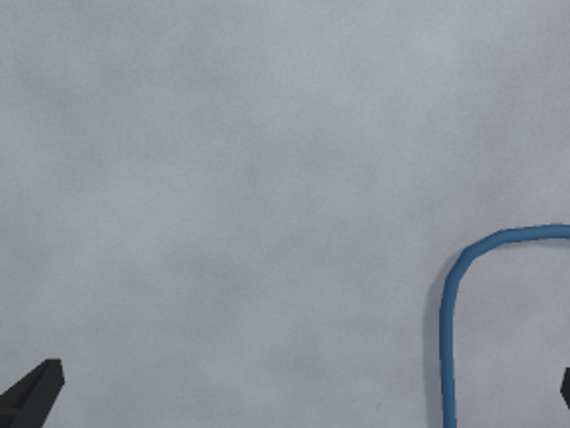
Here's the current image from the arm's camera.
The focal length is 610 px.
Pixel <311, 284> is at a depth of 213 mm.
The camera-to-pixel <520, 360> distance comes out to 229 mm.
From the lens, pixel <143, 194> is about 199 mm away.
